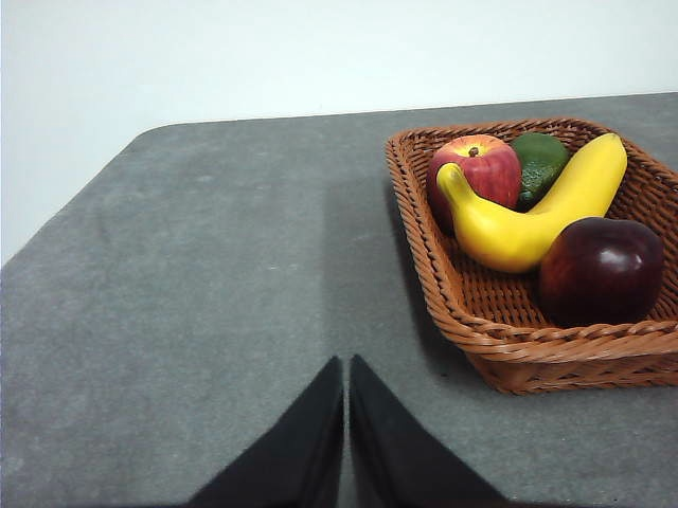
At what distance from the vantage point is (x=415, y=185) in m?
0.356

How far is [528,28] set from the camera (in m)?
0.657

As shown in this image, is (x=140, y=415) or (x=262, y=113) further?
(x=262, y=113)

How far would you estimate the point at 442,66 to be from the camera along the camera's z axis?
2.232 feet

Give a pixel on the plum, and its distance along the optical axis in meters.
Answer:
(599,269), 0.253 meters

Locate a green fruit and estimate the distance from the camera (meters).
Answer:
(543, 160), 0.380 meters

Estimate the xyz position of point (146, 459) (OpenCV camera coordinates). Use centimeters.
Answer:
(-10.0, 10.2, 24.1)

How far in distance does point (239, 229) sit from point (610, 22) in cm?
58.8

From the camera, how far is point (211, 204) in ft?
1.571

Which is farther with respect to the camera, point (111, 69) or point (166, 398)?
point (111, 69)

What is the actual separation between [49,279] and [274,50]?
0.427 metres

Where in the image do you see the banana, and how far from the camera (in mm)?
(534,218), 311 mm

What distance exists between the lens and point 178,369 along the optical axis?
0.291 meters

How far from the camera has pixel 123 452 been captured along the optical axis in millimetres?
245

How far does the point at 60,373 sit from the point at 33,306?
8.8cm

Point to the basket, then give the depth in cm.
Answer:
(507, 338), 21.3 cm

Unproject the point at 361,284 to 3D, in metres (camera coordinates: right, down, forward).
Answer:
(0.011, 0.022, 0.354)

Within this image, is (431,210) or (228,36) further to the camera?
(228,36)

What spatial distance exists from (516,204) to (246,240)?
224 mm

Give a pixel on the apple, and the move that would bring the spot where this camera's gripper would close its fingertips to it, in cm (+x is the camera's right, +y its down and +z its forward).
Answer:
(483,169), offset (9.5, -8.9, 21.4)

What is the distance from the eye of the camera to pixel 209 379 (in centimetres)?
28.4

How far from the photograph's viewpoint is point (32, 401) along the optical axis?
27.7 centimetres
